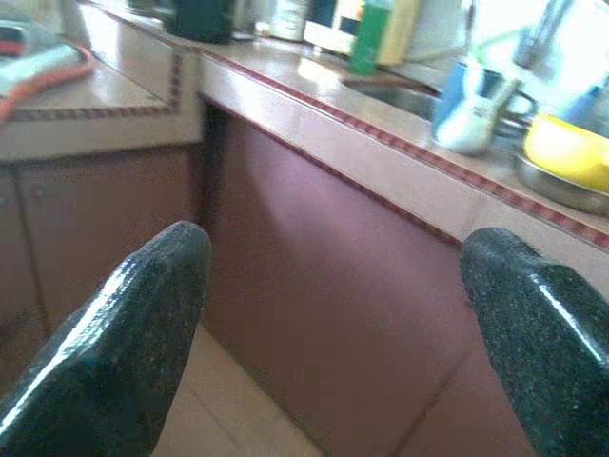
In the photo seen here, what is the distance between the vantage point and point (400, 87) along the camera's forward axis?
0.885 metres

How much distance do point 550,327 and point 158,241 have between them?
0.253 ft

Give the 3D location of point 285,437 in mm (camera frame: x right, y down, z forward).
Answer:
(-45, 494, 880)

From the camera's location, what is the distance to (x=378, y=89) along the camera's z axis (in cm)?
82.5

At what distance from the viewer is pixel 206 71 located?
67.5 centimetres

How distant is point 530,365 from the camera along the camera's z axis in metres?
0.072

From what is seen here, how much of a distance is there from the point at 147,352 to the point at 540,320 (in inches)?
2.71

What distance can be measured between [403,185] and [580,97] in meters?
0.524

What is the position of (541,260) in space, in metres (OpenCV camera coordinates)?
(0.046, 0.007, 0.075)

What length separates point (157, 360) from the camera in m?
0.068

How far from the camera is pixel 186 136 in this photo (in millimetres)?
756

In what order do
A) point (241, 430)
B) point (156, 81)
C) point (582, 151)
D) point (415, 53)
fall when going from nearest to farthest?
point (582, 151)
point (156, 81)
point (241, 430)
point (415, 53)

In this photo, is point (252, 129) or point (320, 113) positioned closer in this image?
point (320, 113)

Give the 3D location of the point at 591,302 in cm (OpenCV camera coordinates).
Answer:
(4.8, 1.3, 6.4)

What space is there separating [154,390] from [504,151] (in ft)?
1.818

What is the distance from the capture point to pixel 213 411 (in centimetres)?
89.9

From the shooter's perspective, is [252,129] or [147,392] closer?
[147,392]

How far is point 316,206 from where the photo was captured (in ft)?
2.139

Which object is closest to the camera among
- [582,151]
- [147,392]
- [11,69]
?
[147,392]

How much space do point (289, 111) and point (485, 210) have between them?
1.005ft

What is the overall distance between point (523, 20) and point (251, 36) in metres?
0.620

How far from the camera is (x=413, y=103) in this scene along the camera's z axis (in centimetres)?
90.3

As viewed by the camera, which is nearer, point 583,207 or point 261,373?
point 583,207
